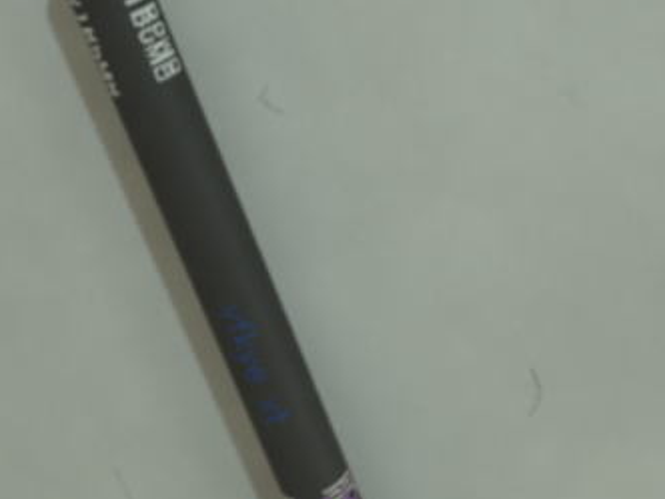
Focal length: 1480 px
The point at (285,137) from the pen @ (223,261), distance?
2.0 cm
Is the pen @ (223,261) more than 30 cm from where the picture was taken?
Nope
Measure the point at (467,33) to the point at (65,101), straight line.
5.5 cm
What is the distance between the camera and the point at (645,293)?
21.5 cm
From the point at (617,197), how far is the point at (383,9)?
4.3 cm
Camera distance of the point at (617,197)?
21.0 cm
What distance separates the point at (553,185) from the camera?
20.8 cm
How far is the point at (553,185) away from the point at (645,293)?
2.2 cm
